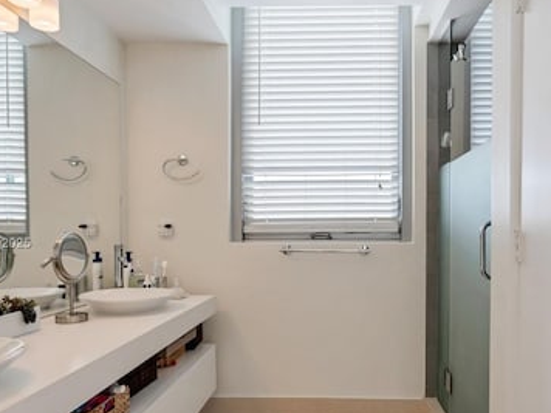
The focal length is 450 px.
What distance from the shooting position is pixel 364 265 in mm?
2654

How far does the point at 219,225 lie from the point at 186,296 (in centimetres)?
46

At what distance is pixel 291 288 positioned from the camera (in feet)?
8.87

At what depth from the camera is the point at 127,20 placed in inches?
103

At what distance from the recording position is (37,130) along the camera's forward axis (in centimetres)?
209

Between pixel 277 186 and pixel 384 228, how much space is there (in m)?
0.72

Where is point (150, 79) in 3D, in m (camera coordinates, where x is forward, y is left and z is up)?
(2.88, 0.72, 0.74)

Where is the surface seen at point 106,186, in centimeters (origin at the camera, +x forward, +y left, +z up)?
(262, 91, 10)

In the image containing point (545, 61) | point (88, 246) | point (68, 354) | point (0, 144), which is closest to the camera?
point (545, 61)

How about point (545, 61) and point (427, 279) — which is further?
point (427, 279)

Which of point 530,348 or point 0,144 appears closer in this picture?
point 530,348

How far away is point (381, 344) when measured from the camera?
2.61 m

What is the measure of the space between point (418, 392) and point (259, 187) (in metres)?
1.59

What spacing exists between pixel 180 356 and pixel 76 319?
67 centimetres

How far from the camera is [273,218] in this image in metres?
2.88

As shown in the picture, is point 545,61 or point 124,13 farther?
point 124,13

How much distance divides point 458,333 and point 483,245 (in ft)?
2.16

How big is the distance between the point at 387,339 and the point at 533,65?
5.99 ft

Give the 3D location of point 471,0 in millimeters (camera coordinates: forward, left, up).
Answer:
(2129, -931, 964)

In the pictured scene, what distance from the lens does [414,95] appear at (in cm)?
271

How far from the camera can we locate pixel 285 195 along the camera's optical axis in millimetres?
2879

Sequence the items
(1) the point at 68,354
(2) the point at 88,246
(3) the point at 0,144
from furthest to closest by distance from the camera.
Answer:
(2) the point at 88,246 > (3) the point at 0,144 > (1) the point at 68,354

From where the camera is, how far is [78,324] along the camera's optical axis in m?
1.91
